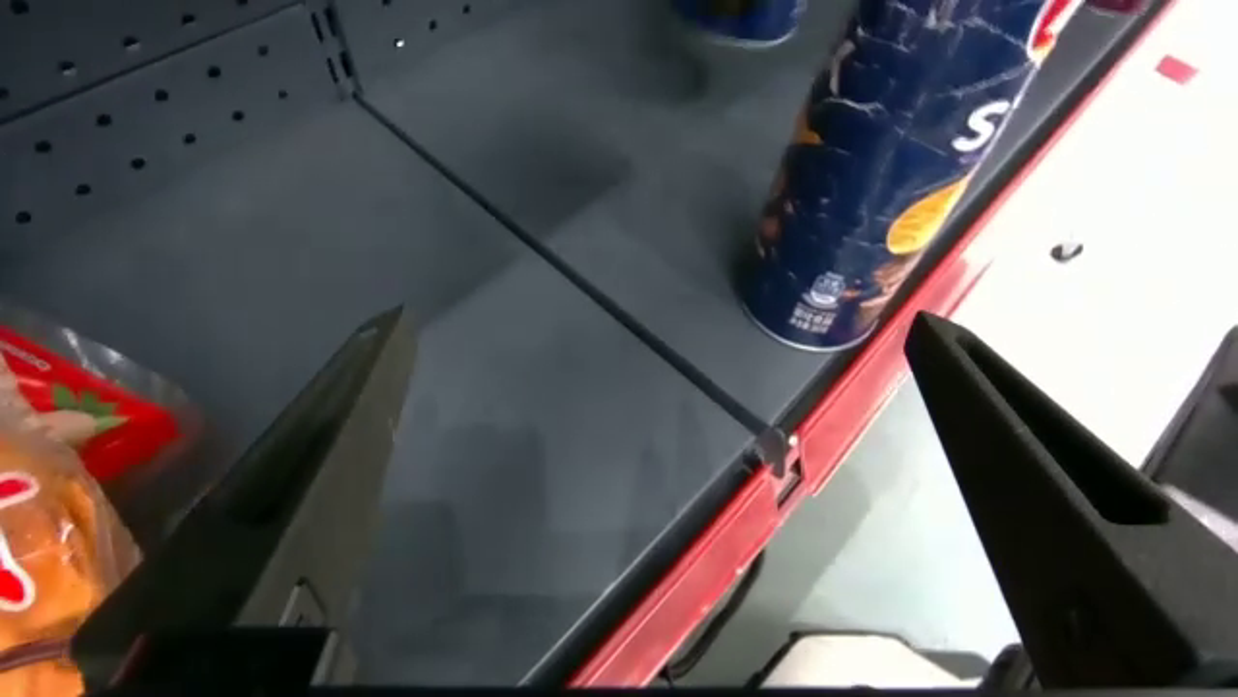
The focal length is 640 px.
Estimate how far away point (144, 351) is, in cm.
26.3
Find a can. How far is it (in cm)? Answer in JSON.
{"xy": [921, 80], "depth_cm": 18.4}
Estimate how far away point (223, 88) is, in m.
0.303
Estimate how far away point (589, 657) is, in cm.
21.8
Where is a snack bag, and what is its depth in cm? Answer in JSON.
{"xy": [66, 543], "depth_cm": 16.0}
